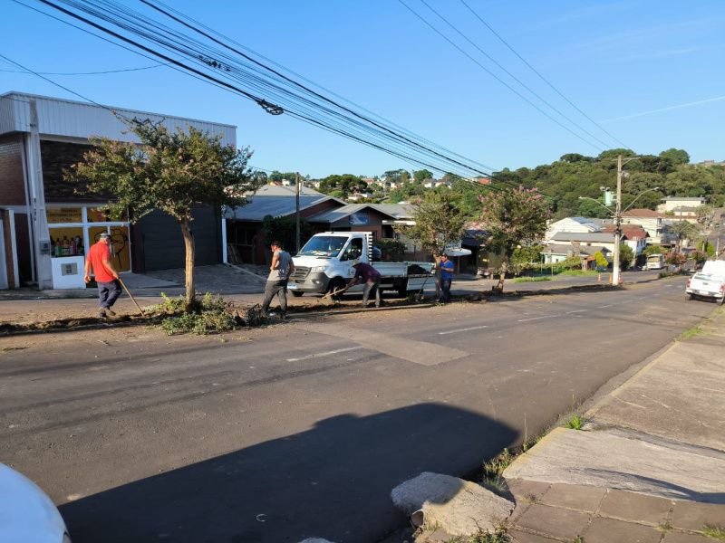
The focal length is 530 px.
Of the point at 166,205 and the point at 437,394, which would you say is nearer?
the point at 437,394

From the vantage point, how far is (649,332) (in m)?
15.0

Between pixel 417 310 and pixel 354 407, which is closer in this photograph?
pixel 354 407

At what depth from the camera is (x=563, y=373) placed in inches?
362

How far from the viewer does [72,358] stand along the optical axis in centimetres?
786

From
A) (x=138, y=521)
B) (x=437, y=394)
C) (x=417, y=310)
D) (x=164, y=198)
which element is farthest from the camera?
(x=417, y=310)

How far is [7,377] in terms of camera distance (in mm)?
6832

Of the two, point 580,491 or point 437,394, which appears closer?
point 580,491

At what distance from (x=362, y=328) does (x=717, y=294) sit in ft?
75.6

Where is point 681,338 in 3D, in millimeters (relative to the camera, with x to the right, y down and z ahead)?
(8286, 1728, 13766)

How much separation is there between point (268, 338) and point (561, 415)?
5.34 metres

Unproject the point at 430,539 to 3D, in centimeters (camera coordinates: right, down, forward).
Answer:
(50, 195, 385)

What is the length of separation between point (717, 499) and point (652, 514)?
88 centimetres

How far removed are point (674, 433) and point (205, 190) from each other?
9.33 m

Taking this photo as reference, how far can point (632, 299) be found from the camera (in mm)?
26797

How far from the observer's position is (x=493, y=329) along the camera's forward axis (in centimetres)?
1309

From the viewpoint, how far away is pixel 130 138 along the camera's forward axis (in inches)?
800

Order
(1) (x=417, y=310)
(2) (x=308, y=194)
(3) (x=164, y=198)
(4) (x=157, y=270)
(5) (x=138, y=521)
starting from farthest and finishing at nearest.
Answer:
(2) (x=308, y=194) > (4) (x=157, y=270) > (1) (x=417, y=310) > (3) (x=164, y=198) > (5) (x=138, y=521)

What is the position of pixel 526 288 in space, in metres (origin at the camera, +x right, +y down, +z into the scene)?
(10.38, 1.06, 33.50)

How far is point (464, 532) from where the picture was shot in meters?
3.82

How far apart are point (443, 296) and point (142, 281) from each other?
11202 millimetres

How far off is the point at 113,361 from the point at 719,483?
7563 mm

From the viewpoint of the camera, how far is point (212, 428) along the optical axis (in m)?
5.63
